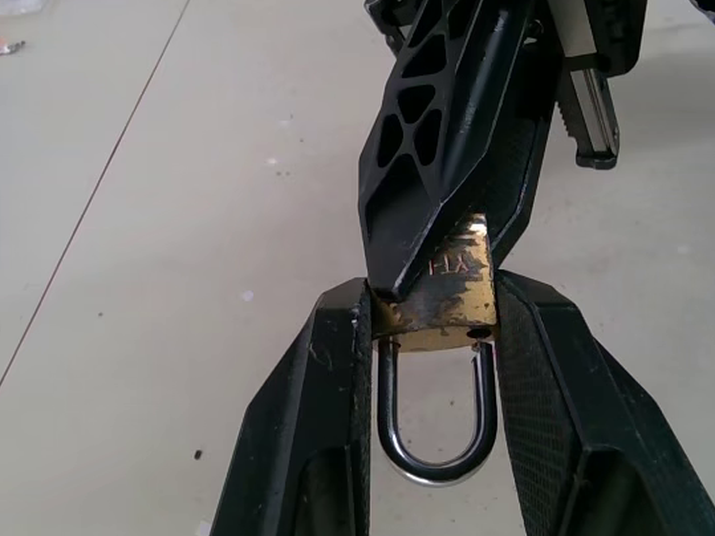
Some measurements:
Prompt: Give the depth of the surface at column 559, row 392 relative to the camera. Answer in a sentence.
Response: From the lens, the surface at column 559, row 392 is about 6.3 centimeters away.

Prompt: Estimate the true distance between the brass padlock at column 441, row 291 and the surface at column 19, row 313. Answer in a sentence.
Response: In the real scene, the brass padlock at column 441, row 291 and the surface at column 19, row 313 are separated by 22.4 centimeters, point to point.

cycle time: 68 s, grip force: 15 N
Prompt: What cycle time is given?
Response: 68 seconds

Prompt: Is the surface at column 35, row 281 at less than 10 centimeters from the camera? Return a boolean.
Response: False

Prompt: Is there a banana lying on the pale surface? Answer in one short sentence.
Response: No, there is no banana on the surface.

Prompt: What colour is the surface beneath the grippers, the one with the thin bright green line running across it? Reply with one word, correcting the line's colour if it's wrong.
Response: Red

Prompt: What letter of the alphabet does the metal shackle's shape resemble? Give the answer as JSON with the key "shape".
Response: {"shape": "U"}

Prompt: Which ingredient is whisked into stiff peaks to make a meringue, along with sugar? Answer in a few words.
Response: Egg whites

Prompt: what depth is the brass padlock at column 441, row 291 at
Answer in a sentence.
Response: The picture puts the brass padlock at column 441, row 291 at a depth of 8.9 centimeters.

